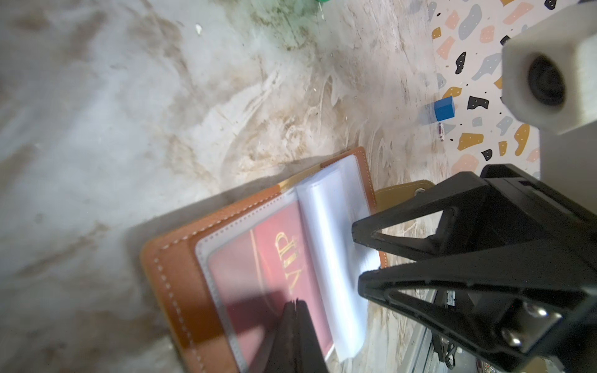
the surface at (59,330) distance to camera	53 mm
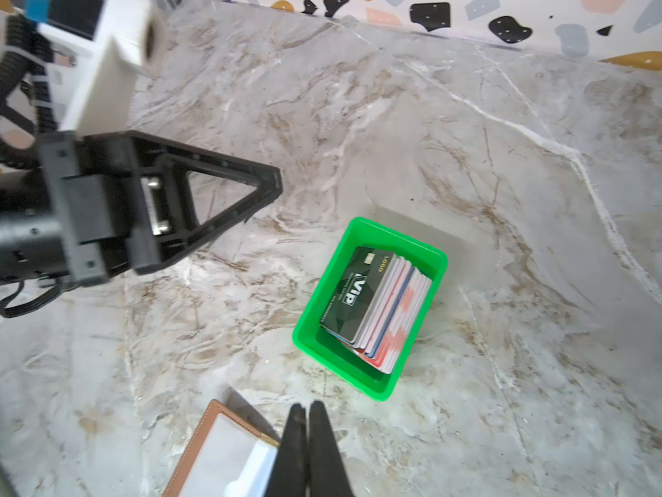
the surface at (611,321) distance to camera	267 mm
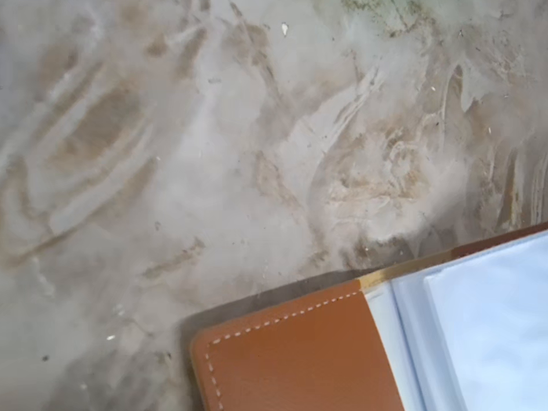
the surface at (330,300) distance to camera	112 mm
